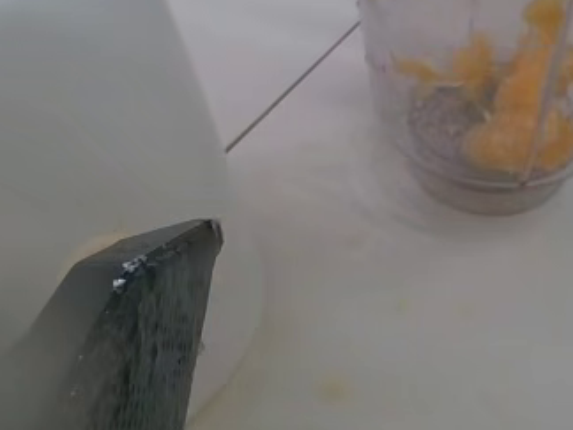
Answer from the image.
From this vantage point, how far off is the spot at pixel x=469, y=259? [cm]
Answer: Somewhere near 26.6 cm.
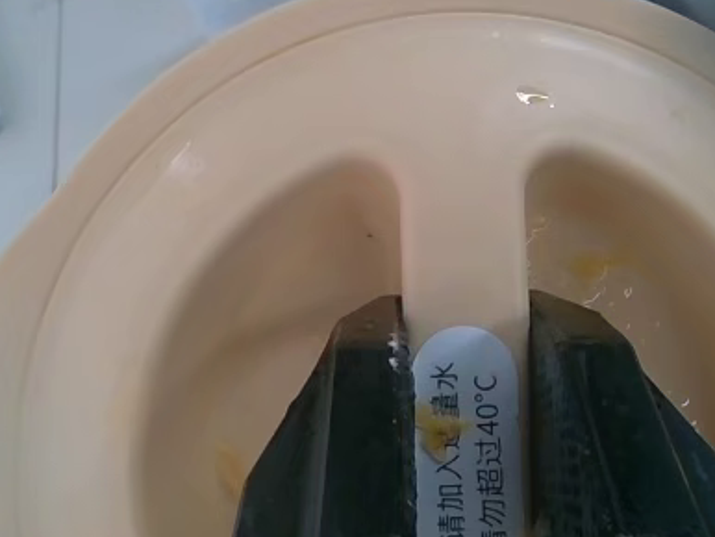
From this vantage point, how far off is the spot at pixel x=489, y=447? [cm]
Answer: Somewhere near 8.3 cm.
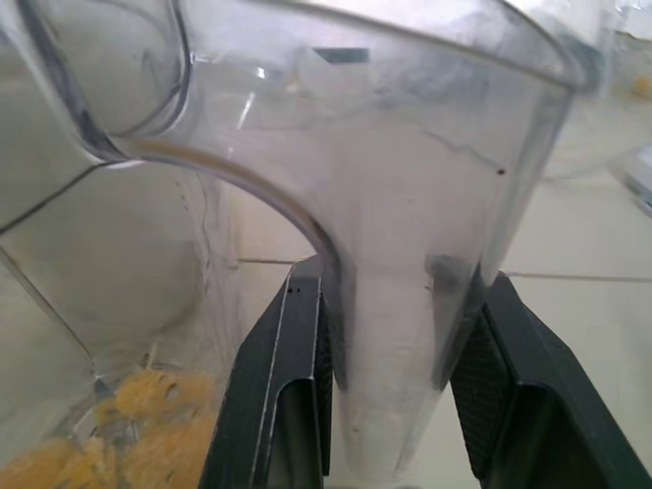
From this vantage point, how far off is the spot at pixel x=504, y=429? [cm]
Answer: Somewhere near 6.1 cm.
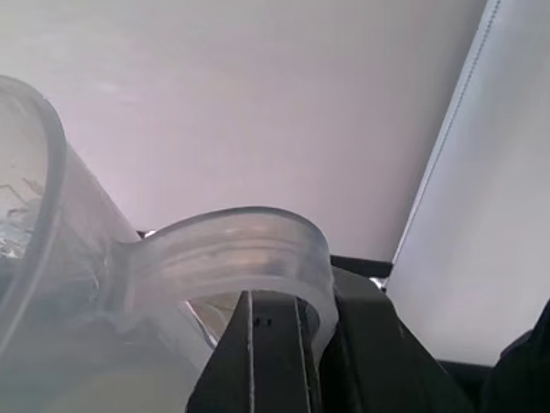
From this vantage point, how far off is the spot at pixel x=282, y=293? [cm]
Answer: Somewhere near 8.1 cm.
